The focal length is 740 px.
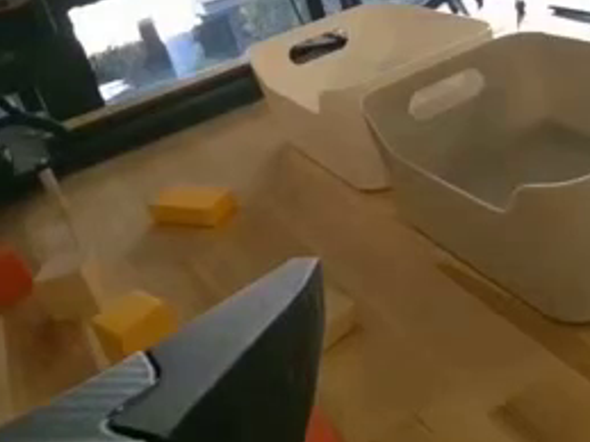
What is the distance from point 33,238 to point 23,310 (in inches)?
4.58

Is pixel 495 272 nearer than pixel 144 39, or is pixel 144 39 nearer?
pixel 495 272

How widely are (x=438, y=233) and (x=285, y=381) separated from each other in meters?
0.346

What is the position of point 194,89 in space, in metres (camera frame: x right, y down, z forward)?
(-0.101, -0.138, 0.804)

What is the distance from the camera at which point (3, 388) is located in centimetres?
45.3

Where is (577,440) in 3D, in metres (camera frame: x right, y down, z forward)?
(0.112, 0.088, 0.285)

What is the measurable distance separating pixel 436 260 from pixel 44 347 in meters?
0.237

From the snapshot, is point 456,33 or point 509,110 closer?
point 509,110

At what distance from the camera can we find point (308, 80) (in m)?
0.658

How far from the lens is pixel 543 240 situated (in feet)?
1.027

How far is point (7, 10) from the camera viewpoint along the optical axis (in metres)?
0.523

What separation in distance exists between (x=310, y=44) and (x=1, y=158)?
287 mm

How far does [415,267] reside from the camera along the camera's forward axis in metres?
0.429

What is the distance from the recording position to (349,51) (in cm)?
67.7

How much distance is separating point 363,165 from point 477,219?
166 millimetres

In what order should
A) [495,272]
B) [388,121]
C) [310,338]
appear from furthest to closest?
[388,121] > [495,272] > [310,338]

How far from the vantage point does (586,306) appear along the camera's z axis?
32.7 centimetres

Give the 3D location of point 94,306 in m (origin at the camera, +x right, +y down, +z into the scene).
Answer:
(-0.118, 0.051, 0.491)

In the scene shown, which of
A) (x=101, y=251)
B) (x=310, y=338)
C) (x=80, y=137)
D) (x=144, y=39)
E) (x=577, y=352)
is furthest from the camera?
(x=144, y=39)

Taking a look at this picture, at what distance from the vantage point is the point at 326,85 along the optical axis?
0.670 m

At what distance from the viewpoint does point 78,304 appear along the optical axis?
49.0 centimetres

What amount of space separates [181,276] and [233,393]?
0.431 metres
